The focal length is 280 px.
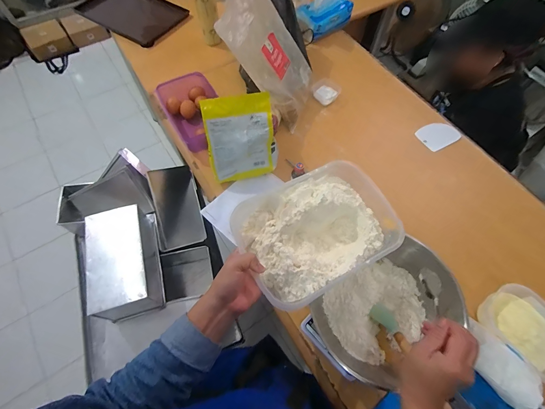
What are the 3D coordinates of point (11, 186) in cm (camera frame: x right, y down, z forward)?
(-137.9, -9.3, 146.9)

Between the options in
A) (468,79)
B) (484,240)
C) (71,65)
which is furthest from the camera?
(71,65)

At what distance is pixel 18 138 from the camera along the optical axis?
4.961ft

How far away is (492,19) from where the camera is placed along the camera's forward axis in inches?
33.40

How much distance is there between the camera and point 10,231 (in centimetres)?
143.2

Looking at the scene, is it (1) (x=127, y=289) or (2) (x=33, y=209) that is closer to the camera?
(1) (x=127, y=289)

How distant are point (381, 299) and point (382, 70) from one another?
762 mm

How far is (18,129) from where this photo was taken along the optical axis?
1.527 m

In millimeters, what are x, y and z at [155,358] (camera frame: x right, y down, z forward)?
(-150, 199, 358)

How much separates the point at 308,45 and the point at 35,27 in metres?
2.195

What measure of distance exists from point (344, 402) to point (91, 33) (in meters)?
2.767

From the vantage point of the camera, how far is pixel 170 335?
1.217 ft

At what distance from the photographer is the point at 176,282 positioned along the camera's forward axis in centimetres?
89.5

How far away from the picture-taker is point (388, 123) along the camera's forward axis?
86.1cm

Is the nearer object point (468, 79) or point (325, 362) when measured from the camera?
point (325, 362)

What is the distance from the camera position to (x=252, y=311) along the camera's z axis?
48.77 inches

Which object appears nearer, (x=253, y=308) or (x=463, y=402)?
(x=463, y=402)

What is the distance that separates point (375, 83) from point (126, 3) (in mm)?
1080

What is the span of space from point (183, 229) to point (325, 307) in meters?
0.532

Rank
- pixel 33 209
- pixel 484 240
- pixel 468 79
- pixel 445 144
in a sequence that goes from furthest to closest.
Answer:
1. pixel 33 209
2. pixel 468 79
3. pixel 445 144
4. pixel 484 240

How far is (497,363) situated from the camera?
499mm

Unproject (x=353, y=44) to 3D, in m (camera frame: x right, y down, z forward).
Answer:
(0.284, -0.563, 0.979)

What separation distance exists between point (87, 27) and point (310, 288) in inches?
107.49
